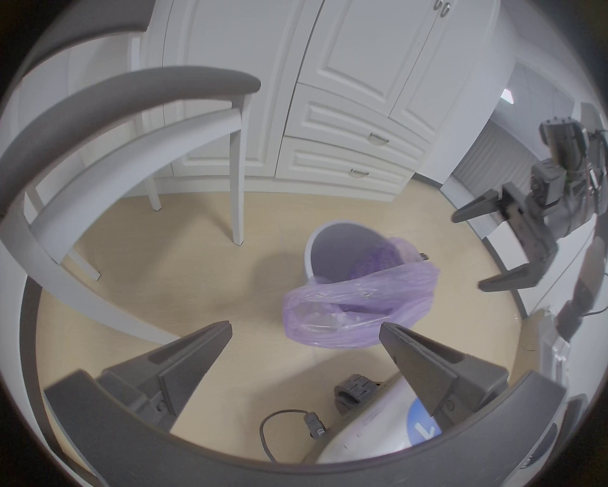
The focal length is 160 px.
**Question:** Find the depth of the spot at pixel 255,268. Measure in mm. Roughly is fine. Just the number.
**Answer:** 475

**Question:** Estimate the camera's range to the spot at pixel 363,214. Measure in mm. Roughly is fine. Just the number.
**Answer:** 814

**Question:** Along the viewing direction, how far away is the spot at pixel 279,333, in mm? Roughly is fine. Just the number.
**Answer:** 383

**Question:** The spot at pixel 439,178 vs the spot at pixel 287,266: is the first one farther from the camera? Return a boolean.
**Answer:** True

